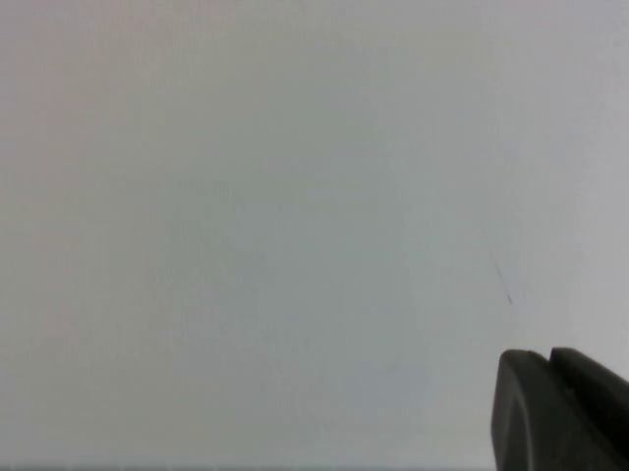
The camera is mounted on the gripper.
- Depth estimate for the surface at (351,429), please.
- The camera is 54.7 centimeters from the surface at (351,429).
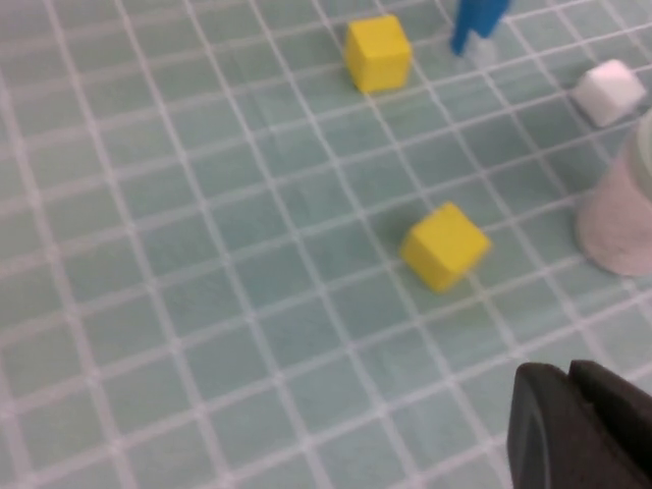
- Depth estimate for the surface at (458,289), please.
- The camera is 40.8 centimeters from the surface at (458,289).
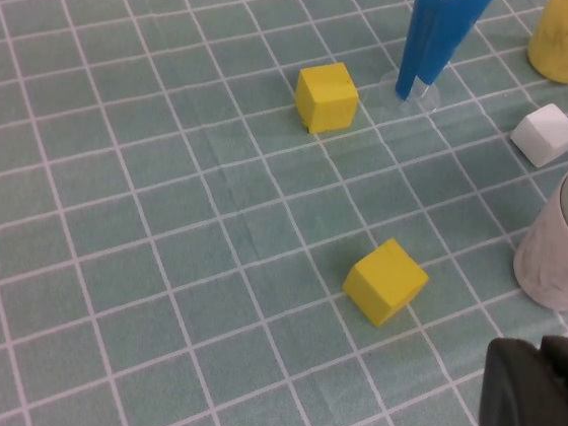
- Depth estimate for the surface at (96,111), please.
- The camera is 47.8 centimeters from the surface at (96,111).
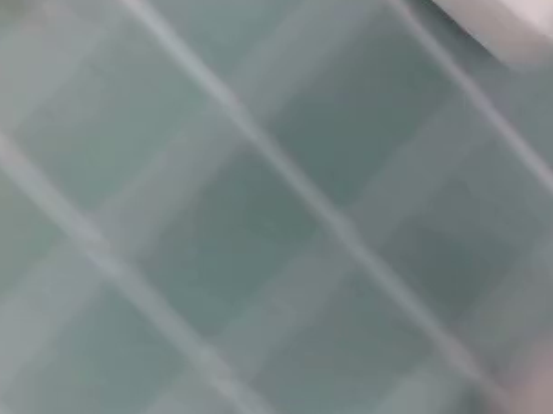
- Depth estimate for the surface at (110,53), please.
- The camera is 30.1 centimeters from the surface at (110,53).
